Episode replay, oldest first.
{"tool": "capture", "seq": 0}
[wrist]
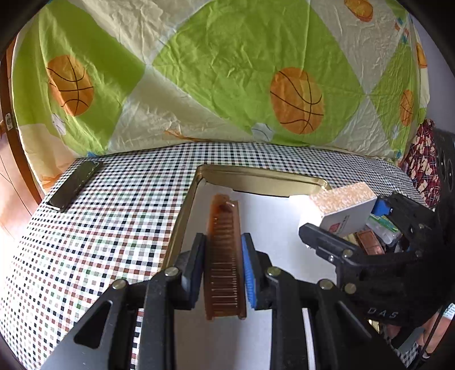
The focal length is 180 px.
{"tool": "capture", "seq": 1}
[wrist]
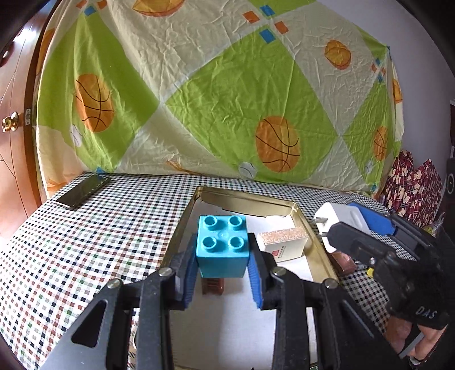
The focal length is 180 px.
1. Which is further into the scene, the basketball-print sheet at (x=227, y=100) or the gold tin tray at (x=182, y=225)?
the basketball-print sheet
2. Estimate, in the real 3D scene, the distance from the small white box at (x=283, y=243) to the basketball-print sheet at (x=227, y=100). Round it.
around 34 cm
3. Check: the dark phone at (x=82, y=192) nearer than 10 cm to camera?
no
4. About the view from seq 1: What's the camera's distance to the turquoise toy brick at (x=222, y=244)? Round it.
around 10 cm
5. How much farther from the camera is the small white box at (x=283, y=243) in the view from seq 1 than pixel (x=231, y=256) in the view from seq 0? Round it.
11 cm
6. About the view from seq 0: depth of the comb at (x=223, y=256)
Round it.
around 11 cm
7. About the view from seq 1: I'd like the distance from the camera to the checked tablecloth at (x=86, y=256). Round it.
around 18 cm
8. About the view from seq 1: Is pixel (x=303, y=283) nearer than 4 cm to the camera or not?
no
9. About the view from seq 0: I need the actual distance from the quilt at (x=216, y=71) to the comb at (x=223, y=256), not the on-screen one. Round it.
around 32 cm
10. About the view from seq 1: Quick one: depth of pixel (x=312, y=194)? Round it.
around 52 cm
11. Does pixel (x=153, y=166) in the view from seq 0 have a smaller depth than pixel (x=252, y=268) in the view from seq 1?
no
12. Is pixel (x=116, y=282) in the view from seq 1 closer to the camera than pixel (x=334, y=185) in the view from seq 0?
yes
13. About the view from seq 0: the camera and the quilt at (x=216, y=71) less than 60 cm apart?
yes
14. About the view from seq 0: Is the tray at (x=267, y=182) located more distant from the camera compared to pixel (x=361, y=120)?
no
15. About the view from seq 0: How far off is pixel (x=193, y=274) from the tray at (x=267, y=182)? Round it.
around 20 cm
